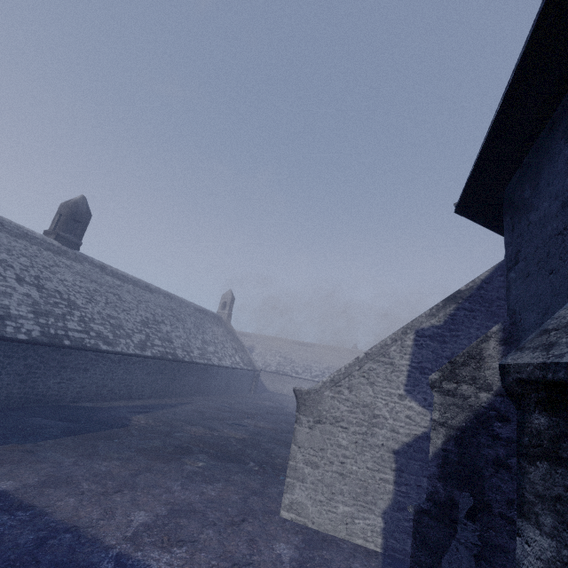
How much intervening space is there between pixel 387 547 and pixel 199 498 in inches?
195

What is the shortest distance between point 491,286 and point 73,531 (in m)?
11.5

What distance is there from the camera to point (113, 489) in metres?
7.41

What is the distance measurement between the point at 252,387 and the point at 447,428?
34.2 meters

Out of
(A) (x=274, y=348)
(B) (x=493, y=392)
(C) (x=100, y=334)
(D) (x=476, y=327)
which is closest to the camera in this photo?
(B) (x=493, y=392)

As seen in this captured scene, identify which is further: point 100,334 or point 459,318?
point 100,334

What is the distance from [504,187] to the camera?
481cm

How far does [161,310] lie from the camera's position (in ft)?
84.5

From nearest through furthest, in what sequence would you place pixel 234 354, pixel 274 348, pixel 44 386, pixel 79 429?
pixel 79 429 < pixel 44 386 < pixel 234 354 < pixel 274 348

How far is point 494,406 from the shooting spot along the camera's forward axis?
3.89 meters

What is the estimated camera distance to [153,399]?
20078 millimetres

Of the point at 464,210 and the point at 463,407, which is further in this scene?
the point at 464,210

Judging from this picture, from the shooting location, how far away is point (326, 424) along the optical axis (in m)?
8.07

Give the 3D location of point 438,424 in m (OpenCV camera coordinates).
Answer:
(2.30, 2.09, 4.23)

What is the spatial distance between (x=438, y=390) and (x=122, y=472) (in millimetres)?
9142

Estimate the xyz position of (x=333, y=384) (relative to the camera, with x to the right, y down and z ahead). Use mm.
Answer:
(1450, 2965, 8359)

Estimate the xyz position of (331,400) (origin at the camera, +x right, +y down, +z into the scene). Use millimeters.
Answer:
(1377, 3384, 8234)

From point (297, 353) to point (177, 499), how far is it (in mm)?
42670

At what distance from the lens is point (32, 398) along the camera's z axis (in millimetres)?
13117

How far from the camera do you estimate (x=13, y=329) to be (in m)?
12.4

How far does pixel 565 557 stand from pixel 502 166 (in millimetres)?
4760

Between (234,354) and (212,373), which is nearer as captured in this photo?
(212,373)

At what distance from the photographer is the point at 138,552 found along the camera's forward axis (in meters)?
5.38
